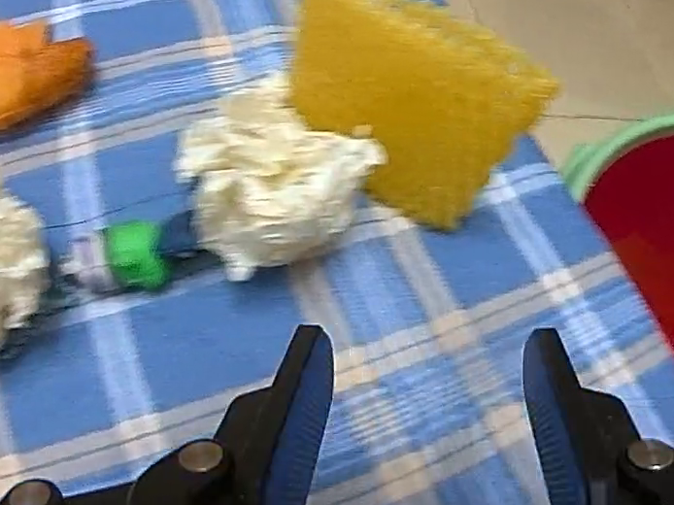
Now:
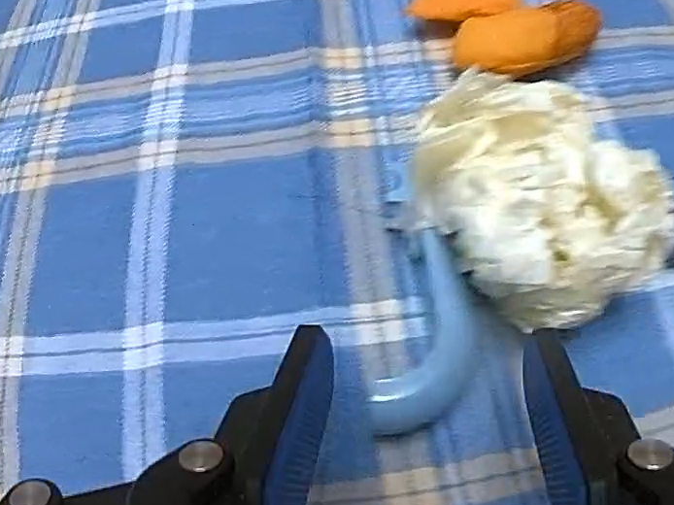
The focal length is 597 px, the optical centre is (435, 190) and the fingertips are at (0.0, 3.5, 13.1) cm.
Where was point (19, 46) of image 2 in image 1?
out of view
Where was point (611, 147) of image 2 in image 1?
out of view
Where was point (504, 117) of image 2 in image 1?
out of view
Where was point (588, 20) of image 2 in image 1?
[62, 60]
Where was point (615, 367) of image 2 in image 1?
[47, 394]
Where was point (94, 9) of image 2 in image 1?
out of view
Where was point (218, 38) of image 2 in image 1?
out of view
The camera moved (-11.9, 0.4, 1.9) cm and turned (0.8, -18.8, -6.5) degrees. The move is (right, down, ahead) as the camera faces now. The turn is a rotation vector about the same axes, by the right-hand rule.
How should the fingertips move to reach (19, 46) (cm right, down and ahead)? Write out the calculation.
In image 1: out of view, so can't triangulate
Depth by eye ≈ 21.0 cm
Right of the camera ≈ -18.2 cm
Down from the camera ≈ -6.3 cm
Offset = (right, down, depth) − fingertips = (-18.2, -6.3, 21.0) − (0.0, 3.5, 13.1) = (-18.2, -9.8, 7.9) cm
Would the fingertips close on that exact spot? no
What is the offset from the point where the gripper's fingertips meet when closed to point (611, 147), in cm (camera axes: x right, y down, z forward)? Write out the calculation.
In image 1: out of view, so can't triangulate
Depth by eye ≈ 13.7 cm
Right of the camera ≈ 4.2 cm
Down from the camera ≈ -1.0 cm
Offset = (right, down, depth) − fingertips = (4.2, -1.0, 13.7) − (0.0, 3.5, 13.1) = (4.2, -4.5, 0.6) cm
Would the fingertips close on that exact spot? no
